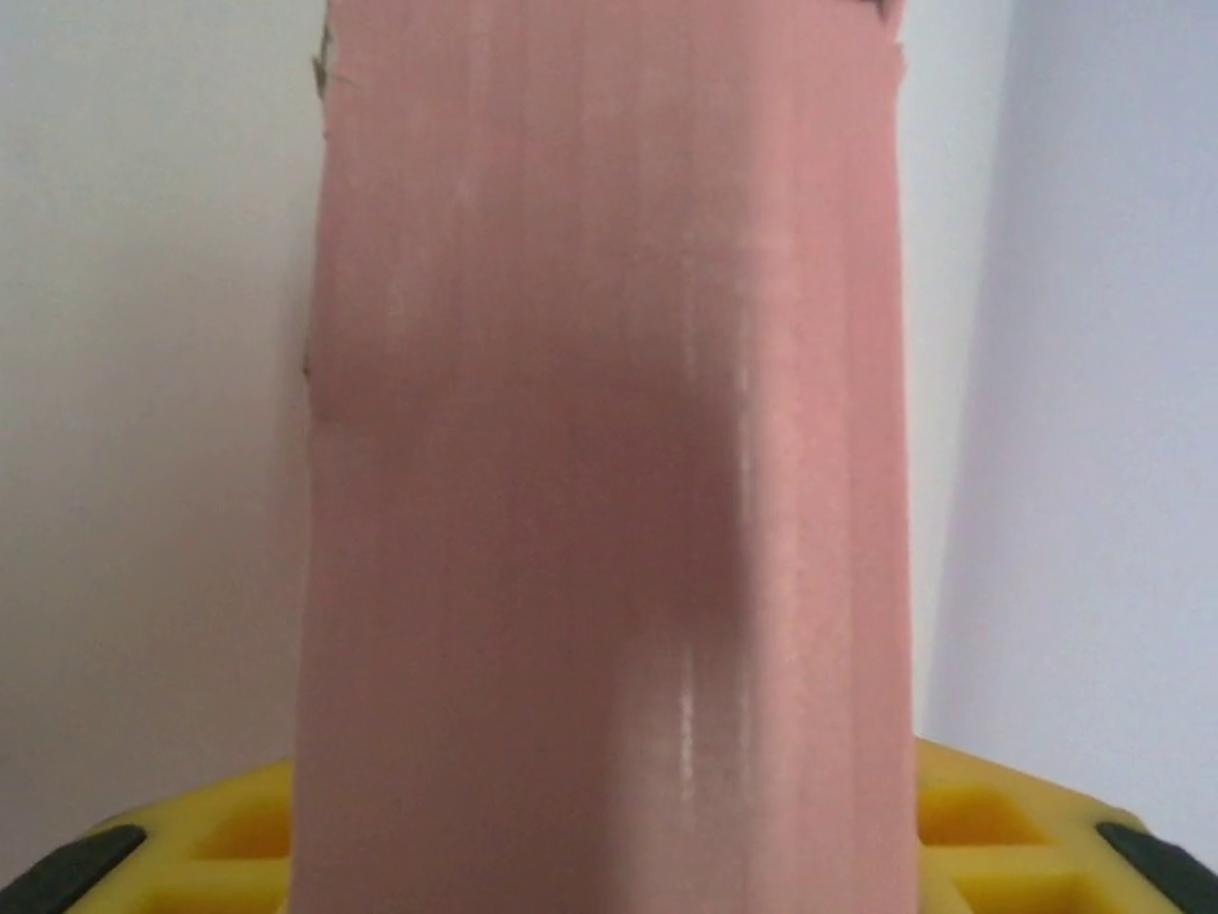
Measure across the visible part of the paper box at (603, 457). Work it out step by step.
Physical span ≈ 4.2 cm
Endpoints: (311, 457), (904, 457)
Span in pixels = 904 - 311 = 593 px
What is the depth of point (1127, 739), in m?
0.49
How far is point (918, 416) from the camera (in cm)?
43.0
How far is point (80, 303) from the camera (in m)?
0.09
